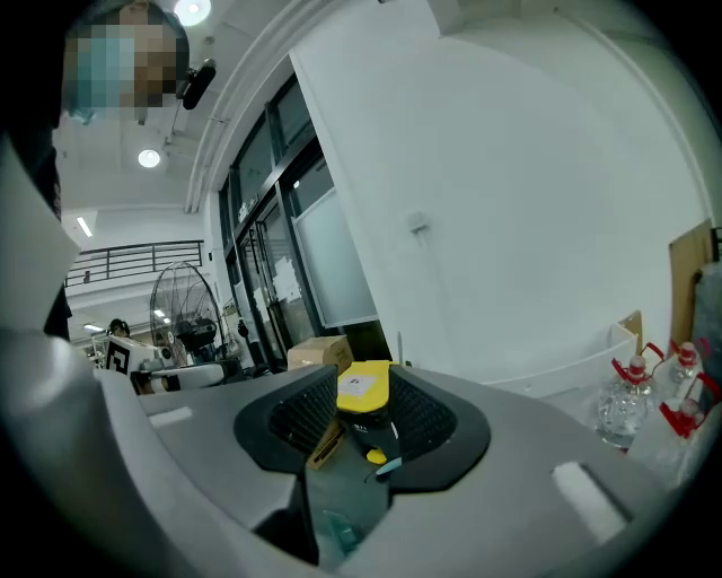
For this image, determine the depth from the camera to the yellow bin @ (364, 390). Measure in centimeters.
~71.3 centimeters.
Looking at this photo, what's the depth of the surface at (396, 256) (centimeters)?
~88.1 centimeters.
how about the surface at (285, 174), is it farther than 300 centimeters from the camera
Nope.
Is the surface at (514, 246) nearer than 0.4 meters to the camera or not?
Nope.
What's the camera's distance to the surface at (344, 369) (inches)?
~47.1 inches.
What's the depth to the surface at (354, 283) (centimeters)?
~148.1 centimeters.
